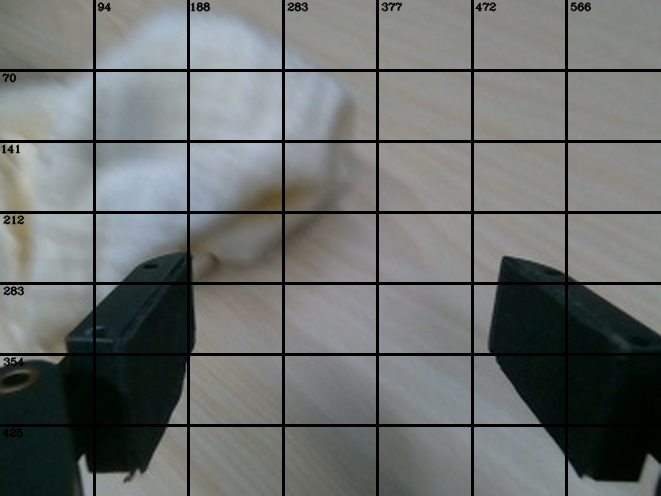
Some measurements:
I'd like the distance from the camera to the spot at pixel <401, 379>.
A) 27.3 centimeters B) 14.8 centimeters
B
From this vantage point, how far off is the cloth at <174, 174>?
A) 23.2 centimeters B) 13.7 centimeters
B
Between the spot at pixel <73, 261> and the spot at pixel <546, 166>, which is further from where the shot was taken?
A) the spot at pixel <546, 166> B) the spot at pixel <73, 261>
A
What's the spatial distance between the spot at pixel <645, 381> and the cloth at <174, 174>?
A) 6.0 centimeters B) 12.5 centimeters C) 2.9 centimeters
B
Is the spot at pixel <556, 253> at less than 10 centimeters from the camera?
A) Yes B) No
B
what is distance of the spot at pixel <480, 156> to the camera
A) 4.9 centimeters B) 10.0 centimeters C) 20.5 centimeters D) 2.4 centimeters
C
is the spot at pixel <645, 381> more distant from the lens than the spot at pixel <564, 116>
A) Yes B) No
B
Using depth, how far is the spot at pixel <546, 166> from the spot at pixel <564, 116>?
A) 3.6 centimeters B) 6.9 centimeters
A
